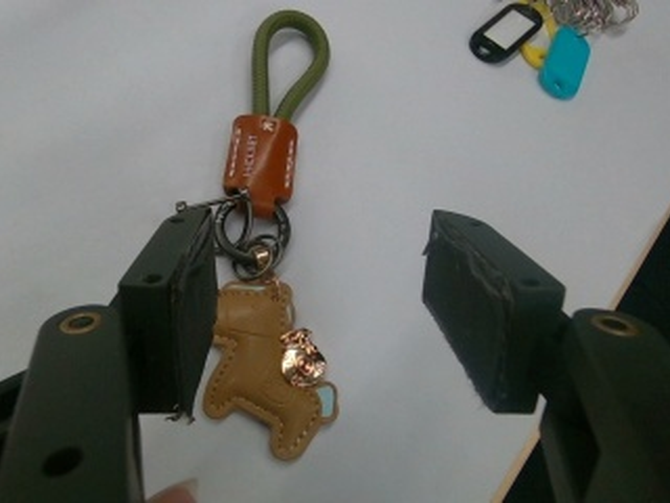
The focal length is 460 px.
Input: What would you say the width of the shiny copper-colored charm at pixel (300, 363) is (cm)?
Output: around 1.3cm
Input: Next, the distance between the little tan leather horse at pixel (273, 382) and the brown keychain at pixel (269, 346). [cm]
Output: around 1.1cm
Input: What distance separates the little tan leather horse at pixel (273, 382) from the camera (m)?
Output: around 0.145m
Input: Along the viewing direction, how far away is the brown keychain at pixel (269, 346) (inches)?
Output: around 5.9in
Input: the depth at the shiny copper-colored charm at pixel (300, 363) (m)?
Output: around 0.149m
